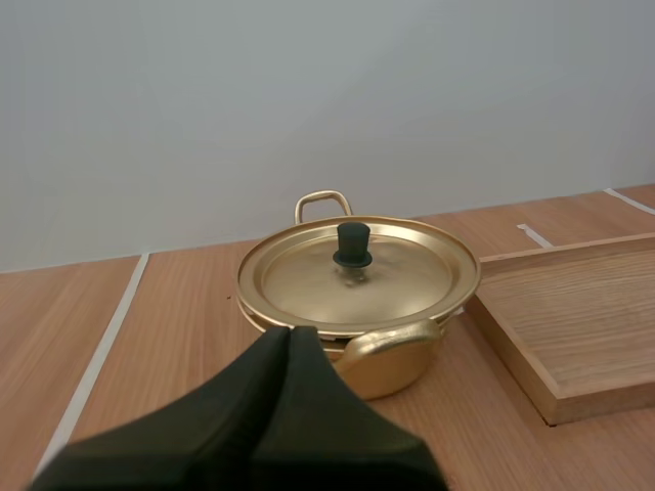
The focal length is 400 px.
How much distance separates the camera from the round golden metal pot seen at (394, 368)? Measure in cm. 24.5 centimeters
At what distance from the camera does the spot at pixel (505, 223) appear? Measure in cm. 47.9 centimeters
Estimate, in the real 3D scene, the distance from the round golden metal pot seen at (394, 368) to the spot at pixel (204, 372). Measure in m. 0.152 meters
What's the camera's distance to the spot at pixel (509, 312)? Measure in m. 0.328 meters
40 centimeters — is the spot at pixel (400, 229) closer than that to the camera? yes
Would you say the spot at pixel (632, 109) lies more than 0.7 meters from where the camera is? no
